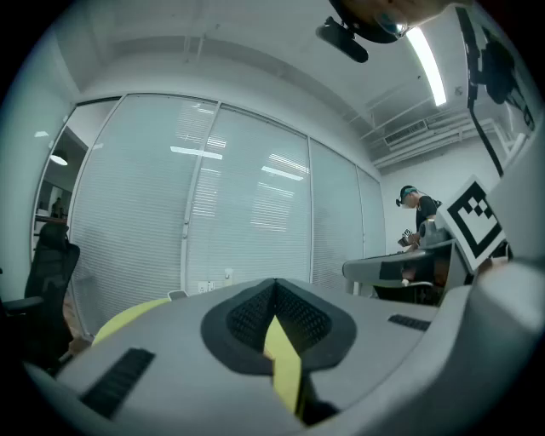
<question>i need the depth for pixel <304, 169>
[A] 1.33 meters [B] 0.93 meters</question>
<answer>A</answer>
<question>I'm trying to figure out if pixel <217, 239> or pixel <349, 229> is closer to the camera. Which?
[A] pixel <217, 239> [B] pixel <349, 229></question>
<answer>A</answer>
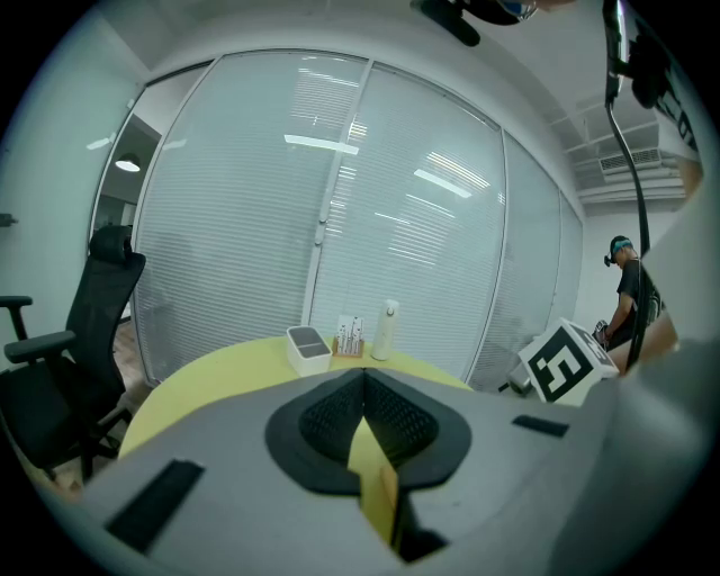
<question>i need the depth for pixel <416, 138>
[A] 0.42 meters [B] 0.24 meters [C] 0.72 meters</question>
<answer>C</answer>
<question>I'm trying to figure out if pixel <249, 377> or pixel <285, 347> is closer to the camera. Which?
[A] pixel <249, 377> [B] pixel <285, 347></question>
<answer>A</answer>
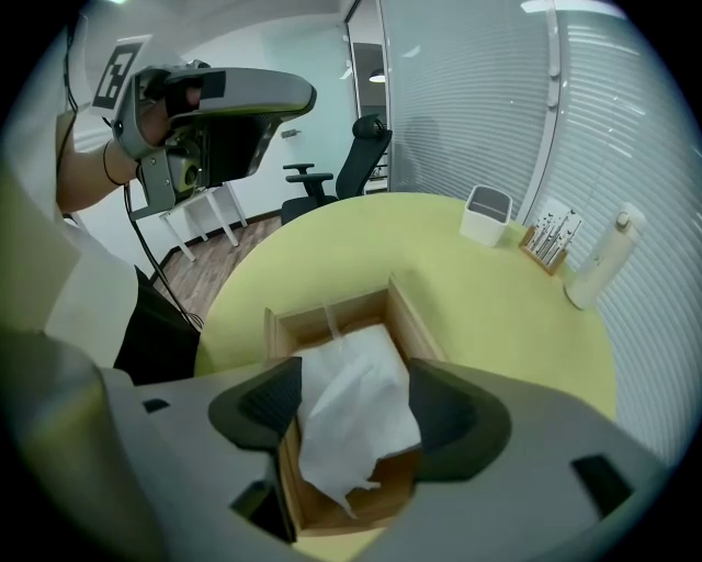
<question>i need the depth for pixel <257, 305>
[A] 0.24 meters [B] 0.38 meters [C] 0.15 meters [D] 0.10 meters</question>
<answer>A</answer>
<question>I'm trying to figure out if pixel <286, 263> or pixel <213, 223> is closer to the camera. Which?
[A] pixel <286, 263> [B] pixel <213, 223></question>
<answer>A</answer>
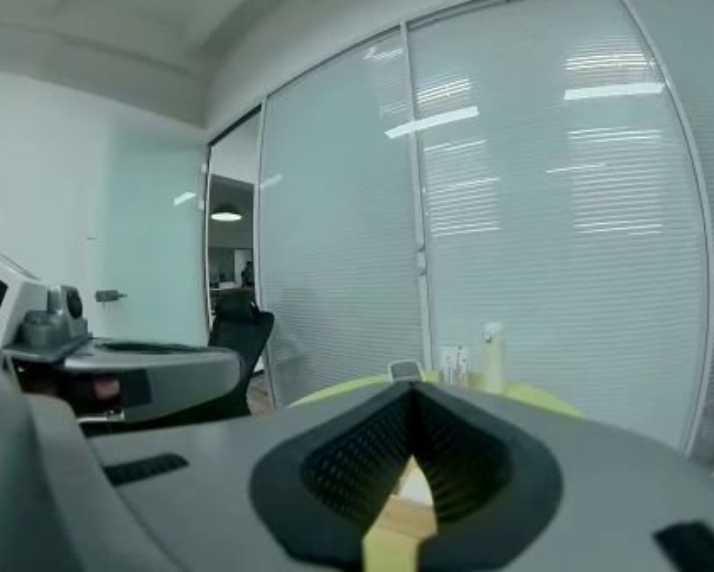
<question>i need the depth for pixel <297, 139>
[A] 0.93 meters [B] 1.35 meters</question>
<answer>B</answer>
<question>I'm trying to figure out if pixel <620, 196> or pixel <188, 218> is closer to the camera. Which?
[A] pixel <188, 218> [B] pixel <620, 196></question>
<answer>B</answer>
